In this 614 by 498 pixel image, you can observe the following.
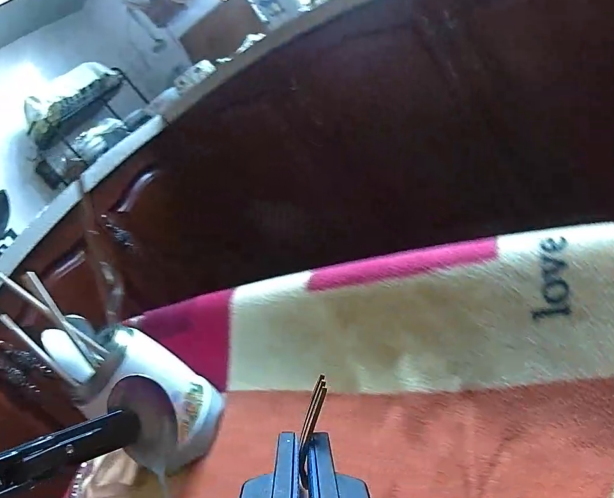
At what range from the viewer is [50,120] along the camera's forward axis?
1150 mm

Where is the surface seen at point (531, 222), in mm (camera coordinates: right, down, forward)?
(569, -97, 898)

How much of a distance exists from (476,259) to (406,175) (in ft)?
2.521

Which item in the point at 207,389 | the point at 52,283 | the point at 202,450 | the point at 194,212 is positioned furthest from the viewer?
the point at 194,212

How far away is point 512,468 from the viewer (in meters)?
0.173

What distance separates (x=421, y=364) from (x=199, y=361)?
0.824 feet

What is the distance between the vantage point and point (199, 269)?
1152mm

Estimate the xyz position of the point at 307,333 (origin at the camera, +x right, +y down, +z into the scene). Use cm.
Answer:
(0.1, 7.0, 32.4)

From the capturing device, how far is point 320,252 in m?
1.284

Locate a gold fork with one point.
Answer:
[314, 409]

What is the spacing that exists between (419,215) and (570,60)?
1.937 feet

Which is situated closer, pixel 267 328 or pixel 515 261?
pixel 515 261

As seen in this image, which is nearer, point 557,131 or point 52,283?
point 557,131

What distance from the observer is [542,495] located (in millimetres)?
151

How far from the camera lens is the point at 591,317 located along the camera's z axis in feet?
0.618

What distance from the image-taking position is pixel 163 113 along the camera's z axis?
43.62 inches

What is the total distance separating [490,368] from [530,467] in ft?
0.226

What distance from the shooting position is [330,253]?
1.275 meters
